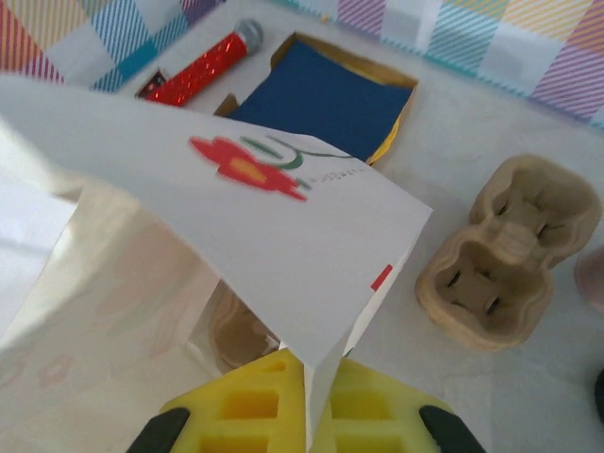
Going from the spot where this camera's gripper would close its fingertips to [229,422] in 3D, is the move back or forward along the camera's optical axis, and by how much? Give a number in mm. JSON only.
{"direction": "back", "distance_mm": 34}

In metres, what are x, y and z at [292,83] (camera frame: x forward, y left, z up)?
(0.541, 0.008, 0.211)

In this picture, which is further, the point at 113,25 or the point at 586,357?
the point at 113,25

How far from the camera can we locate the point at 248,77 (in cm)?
60.0

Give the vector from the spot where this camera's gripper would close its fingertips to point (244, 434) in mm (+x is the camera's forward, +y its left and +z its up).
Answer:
(-36, 10, 3)

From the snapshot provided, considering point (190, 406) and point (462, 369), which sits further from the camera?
point (462, 369)

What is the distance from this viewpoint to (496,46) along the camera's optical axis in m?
0.540

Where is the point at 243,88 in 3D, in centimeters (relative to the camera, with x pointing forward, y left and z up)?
(58.9, 8.5, 22.2)

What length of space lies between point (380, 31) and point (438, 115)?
0.672ft

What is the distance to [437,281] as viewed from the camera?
14.21 inches

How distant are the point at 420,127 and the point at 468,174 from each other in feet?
0.320

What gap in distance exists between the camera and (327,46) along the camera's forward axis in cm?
54.8

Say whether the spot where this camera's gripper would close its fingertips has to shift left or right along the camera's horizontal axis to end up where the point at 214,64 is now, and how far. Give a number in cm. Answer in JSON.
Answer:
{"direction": "left", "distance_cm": 13.0}

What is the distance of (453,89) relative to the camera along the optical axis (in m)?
0.566

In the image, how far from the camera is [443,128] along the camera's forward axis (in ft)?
1.752

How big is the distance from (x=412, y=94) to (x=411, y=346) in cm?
32.7

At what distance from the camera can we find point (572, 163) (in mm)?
495

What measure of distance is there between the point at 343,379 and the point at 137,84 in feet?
2.148

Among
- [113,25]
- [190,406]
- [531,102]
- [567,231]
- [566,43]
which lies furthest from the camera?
[113,25]

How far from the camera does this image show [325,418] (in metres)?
0.060

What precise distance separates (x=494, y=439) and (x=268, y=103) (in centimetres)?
48.2

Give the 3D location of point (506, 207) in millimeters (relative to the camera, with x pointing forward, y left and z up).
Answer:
(418, -237, 23)

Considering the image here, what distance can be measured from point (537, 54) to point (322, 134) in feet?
1.071

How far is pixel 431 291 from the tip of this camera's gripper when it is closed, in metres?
0.288

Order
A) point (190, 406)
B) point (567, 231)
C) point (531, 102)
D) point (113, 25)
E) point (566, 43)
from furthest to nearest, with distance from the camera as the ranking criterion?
1. point (113, 25)
2. point (531, 102)
3. point (566, 43)
4. point (567, 231)
5. point (190, 406)

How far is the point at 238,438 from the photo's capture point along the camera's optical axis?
5.7cm

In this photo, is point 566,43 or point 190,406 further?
point 566,43
